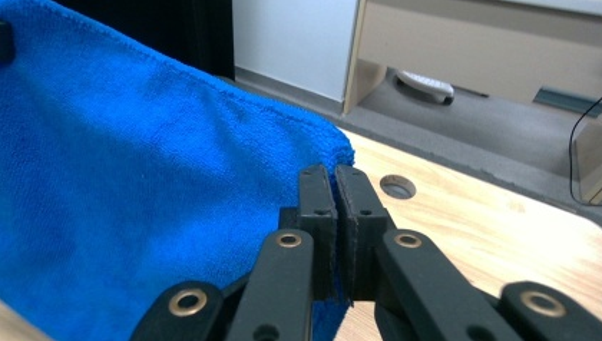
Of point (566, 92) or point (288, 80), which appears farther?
point (288, 80)

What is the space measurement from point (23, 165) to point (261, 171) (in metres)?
0.16

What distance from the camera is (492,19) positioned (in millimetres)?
1156

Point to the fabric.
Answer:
(142, 176)

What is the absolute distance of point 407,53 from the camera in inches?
55.20

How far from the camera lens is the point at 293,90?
1.79 m

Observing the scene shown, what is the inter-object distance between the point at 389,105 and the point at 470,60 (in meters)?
0.58

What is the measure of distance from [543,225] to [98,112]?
484 mm

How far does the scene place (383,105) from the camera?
1.82 metres

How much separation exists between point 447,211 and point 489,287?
105 millimetres

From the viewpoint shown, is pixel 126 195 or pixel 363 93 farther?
pixel 363 93

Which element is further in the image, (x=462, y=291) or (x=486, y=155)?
(x=486, y=155)

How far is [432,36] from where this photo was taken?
51.36 inches

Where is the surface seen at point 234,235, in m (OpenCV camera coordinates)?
(-0.034, 0.033, 0.158)

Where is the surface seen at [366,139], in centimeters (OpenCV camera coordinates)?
(10.7, -5.1, 51.1)

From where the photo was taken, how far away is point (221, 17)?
1478mm

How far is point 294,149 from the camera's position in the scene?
0.457 feet

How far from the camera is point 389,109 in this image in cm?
178.4
